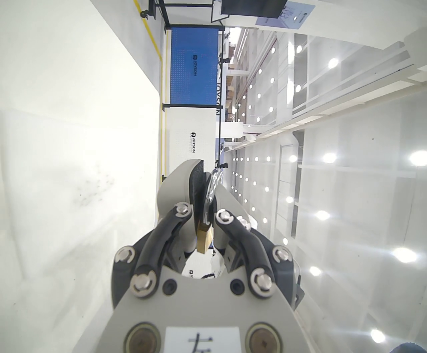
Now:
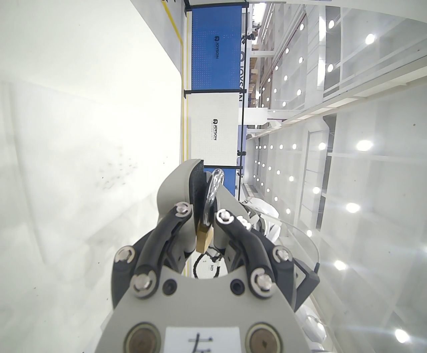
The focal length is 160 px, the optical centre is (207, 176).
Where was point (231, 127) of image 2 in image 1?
[209, 140]
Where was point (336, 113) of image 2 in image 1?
[304, 129]
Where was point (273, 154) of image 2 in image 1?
[249, 166]
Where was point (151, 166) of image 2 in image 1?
[129, 181]
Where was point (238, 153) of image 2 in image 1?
[216, 166]
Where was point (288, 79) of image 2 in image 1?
[261, 97]
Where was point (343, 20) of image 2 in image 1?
[309, 45]
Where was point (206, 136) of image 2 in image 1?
[184, 149]
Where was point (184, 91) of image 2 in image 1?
[162, 105]
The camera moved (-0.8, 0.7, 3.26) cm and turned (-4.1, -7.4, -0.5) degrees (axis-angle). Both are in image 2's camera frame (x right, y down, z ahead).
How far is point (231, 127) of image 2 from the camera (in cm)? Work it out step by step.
Same point in image 1: (209, 140)
Lens distortion: small
Corrected for the turn = (209, 140) rotated by (4.1, 7.4, 0.5) degrees = (230, 127)
Shift in x = 230 - 231 = -1 px, too small to triangulate
Estimated depth ~ 297.1 cm
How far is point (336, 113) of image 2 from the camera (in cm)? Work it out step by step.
Same point in image 1: (304, 129)
Lens distortion: too large to triangulate
Estimated depth ~ 549.1 cm
